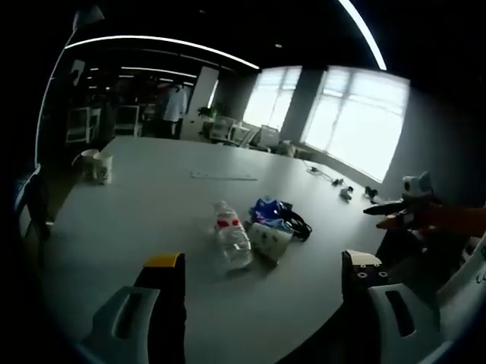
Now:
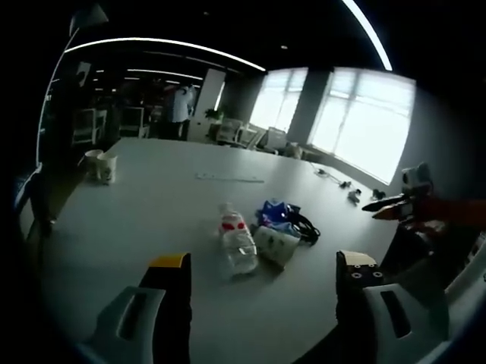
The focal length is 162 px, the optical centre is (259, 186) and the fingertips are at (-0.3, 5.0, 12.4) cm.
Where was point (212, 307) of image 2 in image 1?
[207, 303]
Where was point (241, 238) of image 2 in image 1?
[236, 235]
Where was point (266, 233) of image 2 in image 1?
[260, 229]
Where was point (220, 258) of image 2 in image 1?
[215, 255]
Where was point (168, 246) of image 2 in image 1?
[162, 243]
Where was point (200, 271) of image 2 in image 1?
[194, 268]
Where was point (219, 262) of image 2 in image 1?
[214, 258]
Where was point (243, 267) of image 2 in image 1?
[238, 262]
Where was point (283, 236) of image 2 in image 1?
[276, 232]
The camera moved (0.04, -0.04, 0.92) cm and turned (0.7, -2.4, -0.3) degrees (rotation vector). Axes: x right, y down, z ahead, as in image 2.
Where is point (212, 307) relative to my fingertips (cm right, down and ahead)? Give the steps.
Match in image 1: (207, 303)
Lens distortion: too large to triangulate
Estimated depth ≈ 18.0 cm
Right of the camera ≈ -7.0 cm
Down from the camera ≈ 17.7 cm
Offset = (right, down, depth) − fingertips = (-7.0, 17.7, 18.0) − (-0.3, 5.0, 12.4) = (-6.7, 12.7, 5.6) cm
If I closed now, would that point be between the fingertips? no
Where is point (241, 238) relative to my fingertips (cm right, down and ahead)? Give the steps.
Match in image 1: (236, 235)
Lens distortion: small
Without the rotation = (236, 235) rotated by (-0.7, 2.4, 0.3) degrees = (243, 237)
Parallax in x = 243 − 241 = 2 px, too small to triangulate
Estimated depth ≈ 27.5 cm
Right of the camera ≈ -3.2 cm
Down from the camera ≈ 9.2 cm
Offset = (right, down, depth) − fingertips = (-3.2, 9.2, 27.5) − (-0.3, 5.0, 12.4) = (-2.9, 4.2, 15.1) cm
If I closed now, would that point be between the fingertips? no
